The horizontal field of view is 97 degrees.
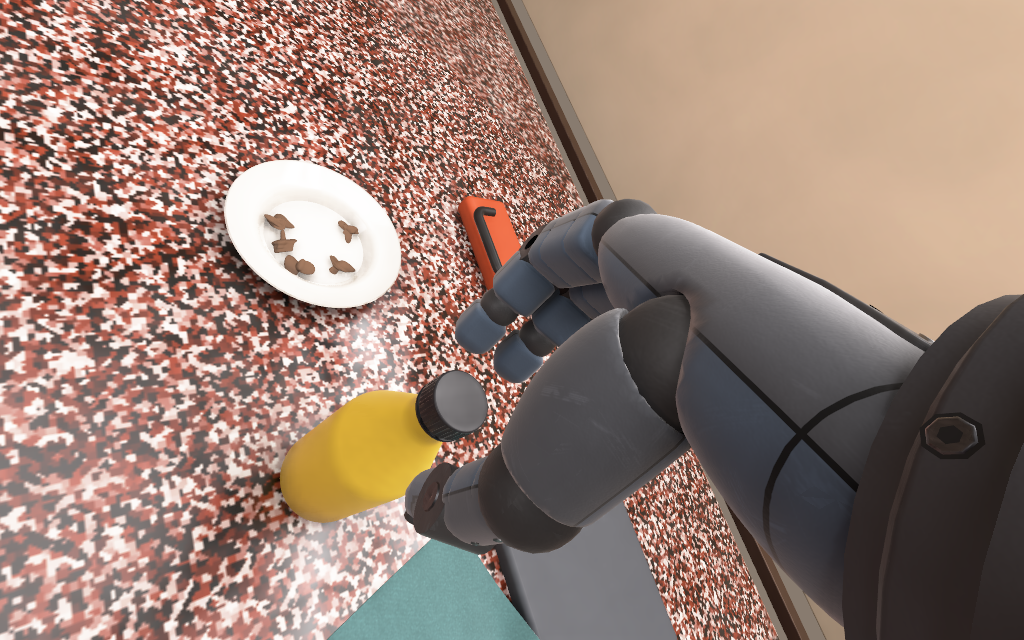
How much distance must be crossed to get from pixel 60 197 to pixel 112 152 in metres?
0.054

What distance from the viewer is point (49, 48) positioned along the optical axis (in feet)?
1.118

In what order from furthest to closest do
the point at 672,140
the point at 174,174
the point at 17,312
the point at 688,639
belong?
the point at 672,140
the point at 688,639
the point at 174,174
the point at 17,312

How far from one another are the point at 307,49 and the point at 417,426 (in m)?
0.502

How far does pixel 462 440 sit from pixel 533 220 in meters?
0.365

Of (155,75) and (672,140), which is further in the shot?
(672,140)

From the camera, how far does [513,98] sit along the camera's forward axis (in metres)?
0.801

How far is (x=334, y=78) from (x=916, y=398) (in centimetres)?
61.4

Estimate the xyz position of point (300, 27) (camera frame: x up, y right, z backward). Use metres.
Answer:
(0.339, -0.245, -0.528)

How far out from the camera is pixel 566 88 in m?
1.047

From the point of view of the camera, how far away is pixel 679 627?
50.3 centimetres

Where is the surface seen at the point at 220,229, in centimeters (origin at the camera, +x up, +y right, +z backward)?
(7.3, -23.4, -36.5)

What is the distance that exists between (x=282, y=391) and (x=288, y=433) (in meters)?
0.032

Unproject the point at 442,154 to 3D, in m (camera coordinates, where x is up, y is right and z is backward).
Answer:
(0.217, -0.091, -0.598)

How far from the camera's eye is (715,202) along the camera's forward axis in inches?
32.71

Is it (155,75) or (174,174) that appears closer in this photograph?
(174,174)

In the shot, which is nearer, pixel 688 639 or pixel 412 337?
pixel 412 337

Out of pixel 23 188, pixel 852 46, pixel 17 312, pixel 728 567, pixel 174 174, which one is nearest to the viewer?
pixel 17 312

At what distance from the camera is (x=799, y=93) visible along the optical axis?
2.398 feet

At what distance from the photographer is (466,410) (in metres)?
0.218

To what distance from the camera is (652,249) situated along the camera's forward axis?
0.087 metres

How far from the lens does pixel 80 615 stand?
9.15 inches

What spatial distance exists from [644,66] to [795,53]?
0.899 feet
